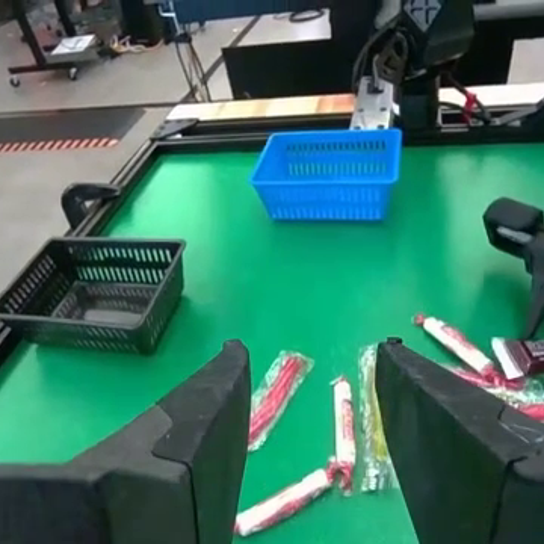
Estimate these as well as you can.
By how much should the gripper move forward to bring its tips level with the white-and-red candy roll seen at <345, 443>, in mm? 174 mm
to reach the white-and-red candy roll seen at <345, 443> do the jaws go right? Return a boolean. True
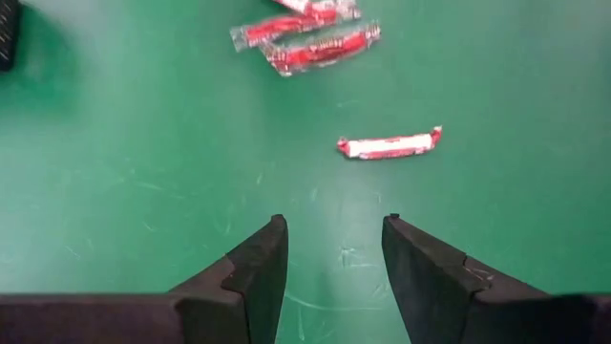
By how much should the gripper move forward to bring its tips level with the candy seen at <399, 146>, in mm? 126 mm
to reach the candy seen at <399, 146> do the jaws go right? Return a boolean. True
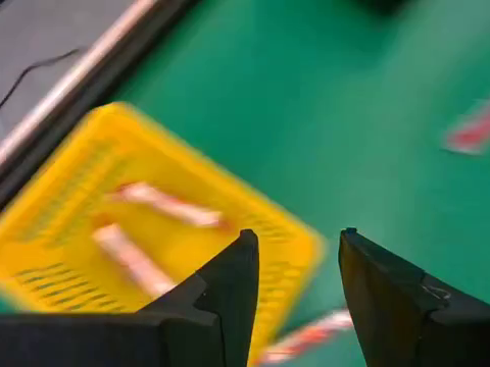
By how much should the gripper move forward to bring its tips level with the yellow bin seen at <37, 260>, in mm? 74 mm
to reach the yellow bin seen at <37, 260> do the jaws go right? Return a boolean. False
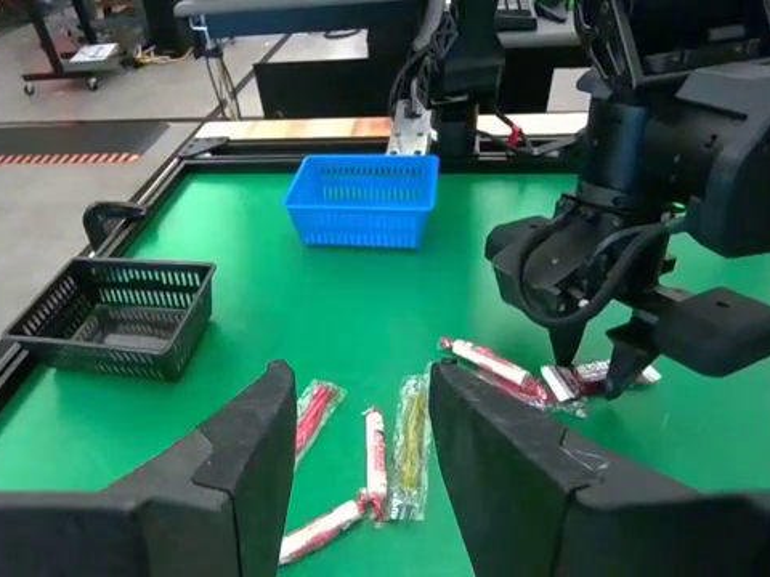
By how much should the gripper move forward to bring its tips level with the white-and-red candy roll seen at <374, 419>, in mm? 226 mm
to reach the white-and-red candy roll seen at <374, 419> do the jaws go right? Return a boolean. True
